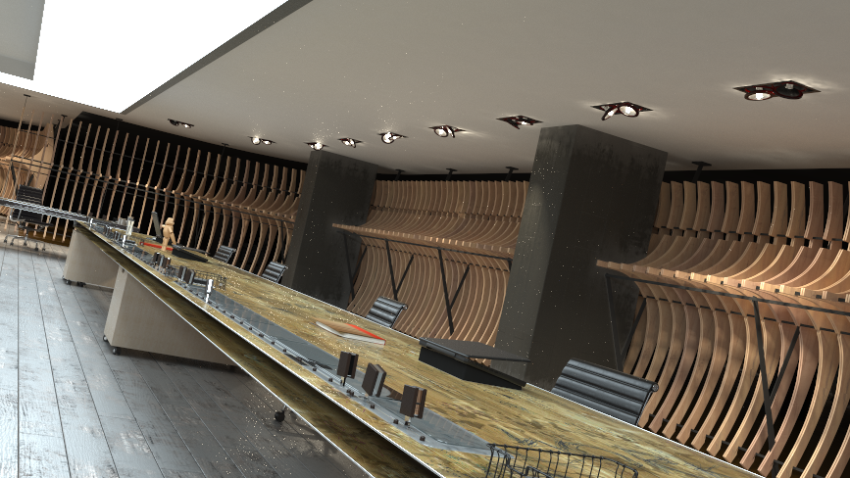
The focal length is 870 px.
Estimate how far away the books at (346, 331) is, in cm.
367.7
